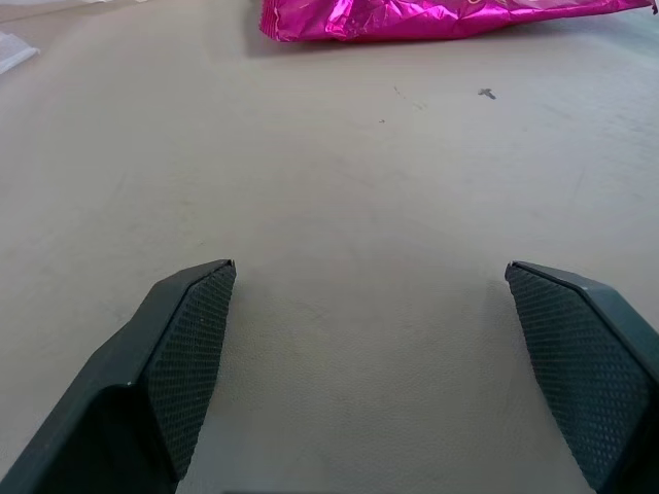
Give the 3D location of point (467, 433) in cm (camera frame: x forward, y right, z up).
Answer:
(8.6, 3.0, -4.0)

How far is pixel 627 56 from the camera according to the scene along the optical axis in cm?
19.5

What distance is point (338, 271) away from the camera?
0.113m

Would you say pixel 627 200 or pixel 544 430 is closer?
pixel 544 430

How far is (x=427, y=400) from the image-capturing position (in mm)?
90

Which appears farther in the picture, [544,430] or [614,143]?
[614,143]

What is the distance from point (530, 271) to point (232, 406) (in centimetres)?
7.3

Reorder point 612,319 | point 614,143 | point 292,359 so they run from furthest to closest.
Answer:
1. point 614,143
2. point 292,359
3. point 612,319

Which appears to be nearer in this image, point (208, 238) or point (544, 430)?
point (544, 430)

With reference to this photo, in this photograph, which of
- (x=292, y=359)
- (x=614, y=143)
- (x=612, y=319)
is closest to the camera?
(x=612, y=319)

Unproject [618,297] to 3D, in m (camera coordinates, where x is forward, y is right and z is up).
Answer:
(0.072, 0.052, -0.009)

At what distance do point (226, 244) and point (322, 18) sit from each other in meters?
0.136

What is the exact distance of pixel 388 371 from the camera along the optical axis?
0.311 ft

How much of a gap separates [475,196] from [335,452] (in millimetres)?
89

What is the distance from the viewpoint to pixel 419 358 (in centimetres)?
9.6

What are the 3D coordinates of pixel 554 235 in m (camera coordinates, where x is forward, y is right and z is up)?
(0.121, 0.067, 0.004)

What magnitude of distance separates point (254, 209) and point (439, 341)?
0.068 m

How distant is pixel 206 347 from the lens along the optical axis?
0.260 ft

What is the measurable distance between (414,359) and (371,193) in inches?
2.29

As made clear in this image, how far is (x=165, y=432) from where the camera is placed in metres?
0.062

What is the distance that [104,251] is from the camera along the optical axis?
119 millimetres

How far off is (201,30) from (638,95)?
0.215 m

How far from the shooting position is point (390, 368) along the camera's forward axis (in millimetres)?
95
